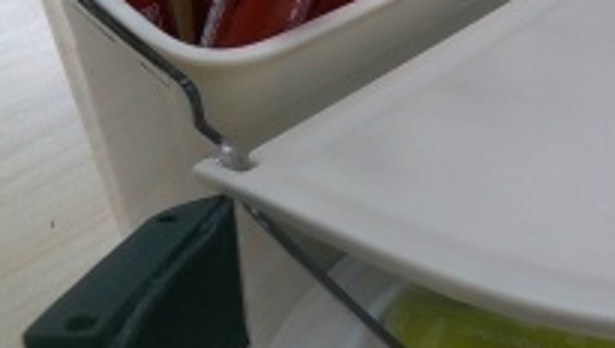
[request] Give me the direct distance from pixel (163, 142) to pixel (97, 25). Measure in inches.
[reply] approximately 0.8in
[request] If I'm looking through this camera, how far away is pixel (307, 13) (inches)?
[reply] approximately 4.5in
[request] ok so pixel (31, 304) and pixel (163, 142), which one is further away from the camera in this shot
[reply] pixel (31, 304)
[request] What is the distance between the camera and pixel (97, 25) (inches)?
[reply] approximately 4.2in
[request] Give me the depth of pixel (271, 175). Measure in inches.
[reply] approximately 3.4in
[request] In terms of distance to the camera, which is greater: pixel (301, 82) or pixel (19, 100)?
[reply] pixel (19, 100)
